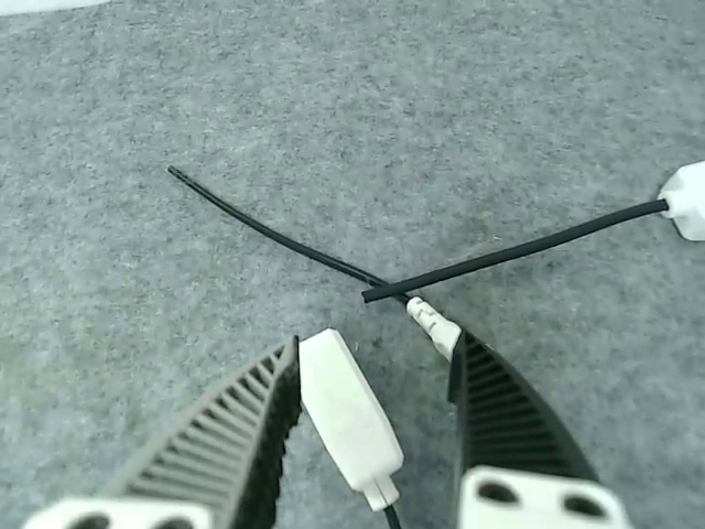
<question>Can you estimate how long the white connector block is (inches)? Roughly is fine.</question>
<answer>2</answer>
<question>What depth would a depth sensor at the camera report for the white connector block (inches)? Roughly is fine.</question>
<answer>6</answer>
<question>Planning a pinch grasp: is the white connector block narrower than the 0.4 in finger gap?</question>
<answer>No</answer>
